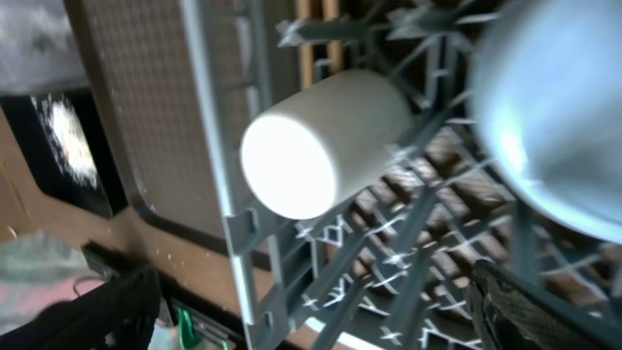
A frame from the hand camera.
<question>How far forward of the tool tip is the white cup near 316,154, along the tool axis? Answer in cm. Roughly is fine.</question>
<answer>6 centimetres forward.</answer>
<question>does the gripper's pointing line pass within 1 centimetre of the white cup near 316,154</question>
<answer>No</answer>
